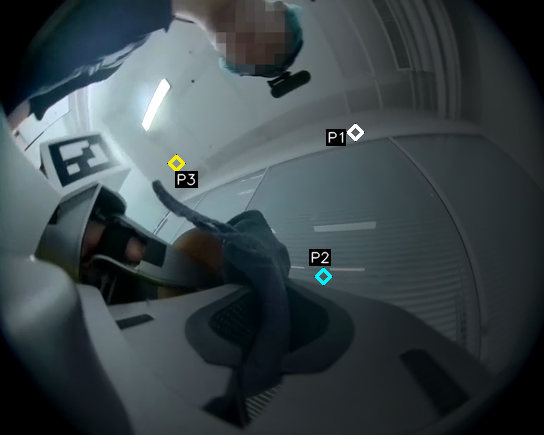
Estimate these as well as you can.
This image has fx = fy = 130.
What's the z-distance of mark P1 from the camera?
35.2 inches.
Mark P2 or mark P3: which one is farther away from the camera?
Mark P3.
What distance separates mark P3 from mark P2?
158.4 inches.
